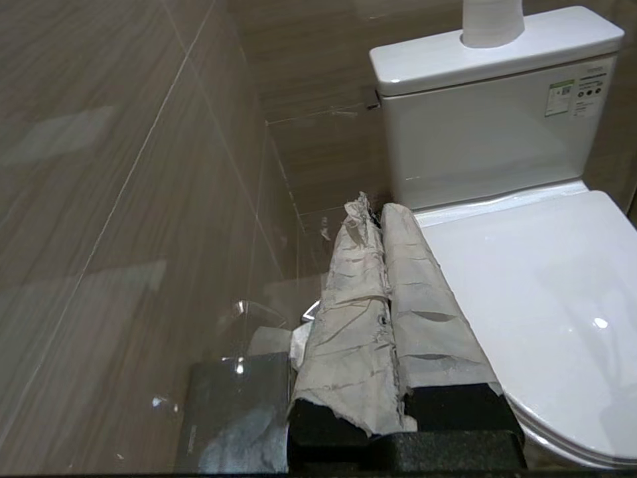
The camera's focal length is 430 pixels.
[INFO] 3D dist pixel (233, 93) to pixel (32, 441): 67.6cm
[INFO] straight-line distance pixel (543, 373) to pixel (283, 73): 78.9cm
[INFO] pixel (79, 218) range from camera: 31.9cm
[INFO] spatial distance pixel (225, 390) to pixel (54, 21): 34.0cm
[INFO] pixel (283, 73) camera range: 97.6cm
